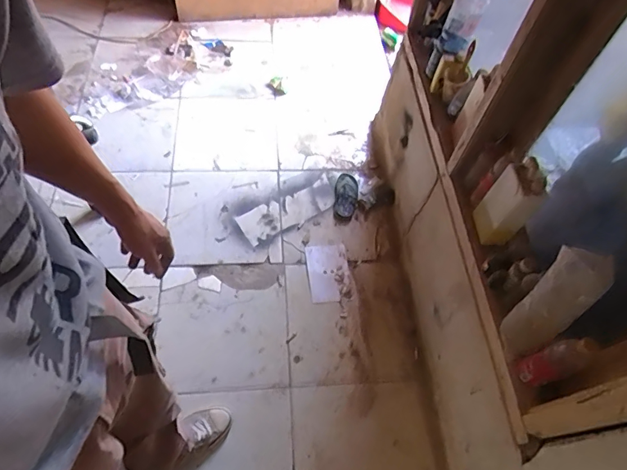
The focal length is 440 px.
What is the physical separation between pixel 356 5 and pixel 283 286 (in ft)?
5.226

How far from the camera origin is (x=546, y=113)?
889 mm

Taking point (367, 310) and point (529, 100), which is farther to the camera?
point (367, 310)

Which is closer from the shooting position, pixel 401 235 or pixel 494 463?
pixel 494 463

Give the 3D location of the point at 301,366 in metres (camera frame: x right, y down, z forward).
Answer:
(-0.036, 0.396, 1.308)

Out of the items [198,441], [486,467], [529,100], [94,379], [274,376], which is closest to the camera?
[94,379]

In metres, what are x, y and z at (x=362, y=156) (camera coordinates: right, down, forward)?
(0.196, -0.315, 1.750)

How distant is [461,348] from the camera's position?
1.114 metres

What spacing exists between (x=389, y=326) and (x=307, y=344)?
0.856ft

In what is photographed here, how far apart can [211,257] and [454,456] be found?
930 millimetres

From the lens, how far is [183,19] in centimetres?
204.5

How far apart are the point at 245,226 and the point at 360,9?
1406 mm

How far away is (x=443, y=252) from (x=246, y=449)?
766 millimetres

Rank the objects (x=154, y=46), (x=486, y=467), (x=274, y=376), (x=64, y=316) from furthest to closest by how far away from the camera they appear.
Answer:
(x=154, y=46), (x=274, y=376), (x=486, y=467), (x=64, y=316)

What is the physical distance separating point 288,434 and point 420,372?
1.360 ft

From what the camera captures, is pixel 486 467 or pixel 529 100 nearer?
pixel 529 100

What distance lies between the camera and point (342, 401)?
4.106 ft

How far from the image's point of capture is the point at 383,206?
1543mm

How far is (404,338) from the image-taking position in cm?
132.1

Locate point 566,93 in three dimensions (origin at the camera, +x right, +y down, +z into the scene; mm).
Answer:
(473, -264, 815)

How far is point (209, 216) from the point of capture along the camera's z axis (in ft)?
5.063

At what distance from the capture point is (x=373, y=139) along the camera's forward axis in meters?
1.758

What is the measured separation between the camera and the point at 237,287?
141.6 centimetres
